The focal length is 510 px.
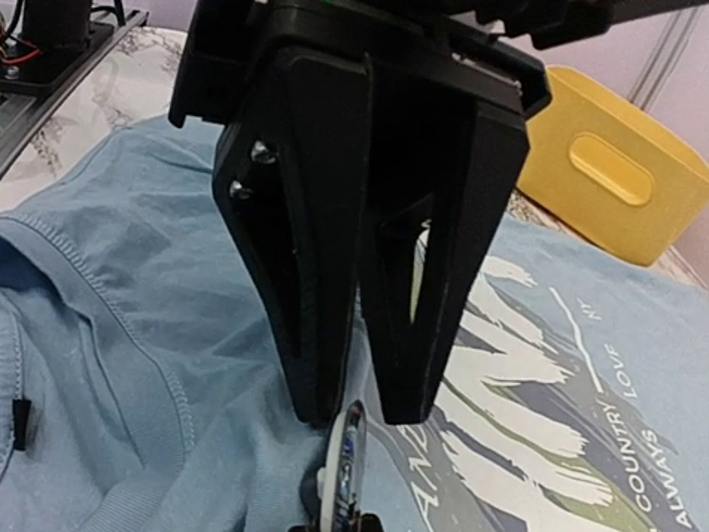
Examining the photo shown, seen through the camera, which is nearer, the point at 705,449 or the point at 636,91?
the point at 705,449

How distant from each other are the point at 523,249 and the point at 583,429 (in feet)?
0.547

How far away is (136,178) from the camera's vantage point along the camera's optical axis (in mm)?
251

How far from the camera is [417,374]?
11.9 centimetres

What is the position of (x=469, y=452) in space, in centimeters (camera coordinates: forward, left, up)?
(20.5, -5.0, -7.8)

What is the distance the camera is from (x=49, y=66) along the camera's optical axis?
33.3 centimetres

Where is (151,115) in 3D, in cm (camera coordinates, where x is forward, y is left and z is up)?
(34.2, 14.5, 11.0)

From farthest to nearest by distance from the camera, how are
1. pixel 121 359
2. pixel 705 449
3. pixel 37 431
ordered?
pixel 705 449
pixel 121 359
pixel 37 431

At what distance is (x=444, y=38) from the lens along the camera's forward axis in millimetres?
119

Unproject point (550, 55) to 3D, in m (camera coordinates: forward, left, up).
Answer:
(0.685, -0.293, 0.310)

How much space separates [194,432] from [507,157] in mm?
125

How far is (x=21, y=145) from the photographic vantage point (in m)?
0.261

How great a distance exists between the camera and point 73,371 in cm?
15.6

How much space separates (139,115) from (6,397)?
25.7cm

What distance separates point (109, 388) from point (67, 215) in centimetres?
8.0

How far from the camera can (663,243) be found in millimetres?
426

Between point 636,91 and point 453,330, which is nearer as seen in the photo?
point 453,330

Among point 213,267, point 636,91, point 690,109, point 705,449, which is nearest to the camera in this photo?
point 213,267

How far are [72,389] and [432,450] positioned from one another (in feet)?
0.455

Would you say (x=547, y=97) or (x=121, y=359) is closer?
(x=547, y=97)

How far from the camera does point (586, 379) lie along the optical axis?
28.0 cm

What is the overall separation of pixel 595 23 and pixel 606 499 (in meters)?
0.213

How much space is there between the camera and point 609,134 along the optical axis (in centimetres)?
40.0
